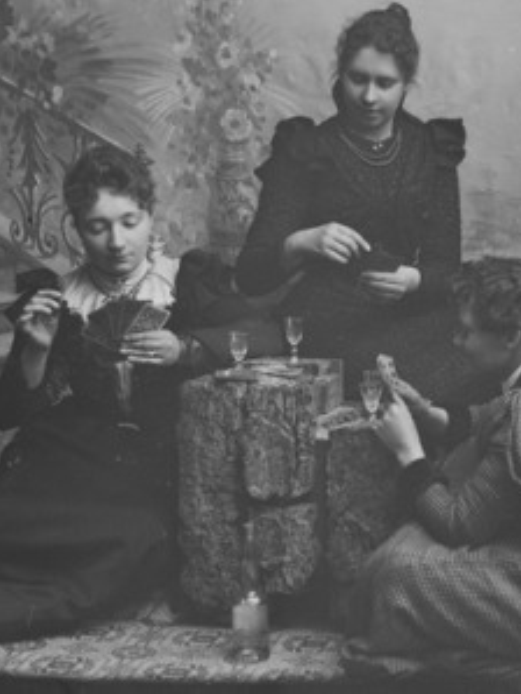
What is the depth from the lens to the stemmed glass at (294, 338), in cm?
406.6
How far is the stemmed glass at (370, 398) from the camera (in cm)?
399.6
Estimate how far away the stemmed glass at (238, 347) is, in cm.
405.9
